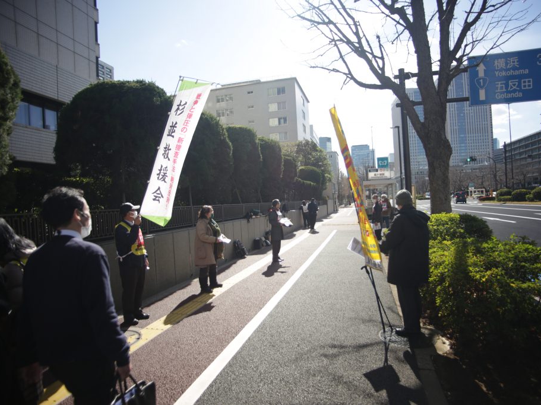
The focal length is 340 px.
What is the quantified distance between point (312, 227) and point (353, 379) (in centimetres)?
1771

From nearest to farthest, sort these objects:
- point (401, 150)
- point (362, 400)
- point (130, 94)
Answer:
point (362, 400) → point (130, 94) → point (401, 150)

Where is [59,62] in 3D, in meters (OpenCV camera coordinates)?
(-10.92, -7.27, 17.92)

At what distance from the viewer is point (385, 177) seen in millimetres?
36231

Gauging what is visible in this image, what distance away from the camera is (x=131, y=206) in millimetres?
5443

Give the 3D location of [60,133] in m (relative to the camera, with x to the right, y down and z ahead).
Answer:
(-5.98, -1.99, 9.87)

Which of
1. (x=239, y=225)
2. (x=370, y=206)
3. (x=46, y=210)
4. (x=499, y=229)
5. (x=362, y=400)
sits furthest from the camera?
(x=370, y=206)

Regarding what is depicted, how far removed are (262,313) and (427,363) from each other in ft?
8.61

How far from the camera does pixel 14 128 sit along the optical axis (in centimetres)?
1468

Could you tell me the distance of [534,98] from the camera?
26.2ft

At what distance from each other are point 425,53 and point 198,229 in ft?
20.9

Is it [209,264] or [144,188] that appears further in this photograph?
[144,188]

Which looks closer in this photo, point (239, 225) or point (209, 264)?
point (209, 264)

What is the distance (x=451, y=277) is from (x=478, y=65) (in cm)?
656

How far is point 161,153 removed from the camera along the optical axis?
5281 millimetres

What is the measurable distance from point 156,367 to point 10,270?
1804mm

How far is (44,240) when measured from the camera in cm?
530

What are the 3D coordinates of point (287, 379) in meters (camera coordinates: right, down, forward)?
(0.17, 1.75, 3.35)

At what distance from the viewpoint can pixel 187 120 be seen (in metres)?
5.56

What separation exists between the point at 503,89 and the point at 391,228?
6.58m

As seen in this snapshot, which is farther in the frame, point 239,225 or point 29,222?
point 239,225

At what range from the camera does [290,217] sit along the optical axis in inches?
861

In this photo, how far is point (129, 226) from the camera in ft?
17.7
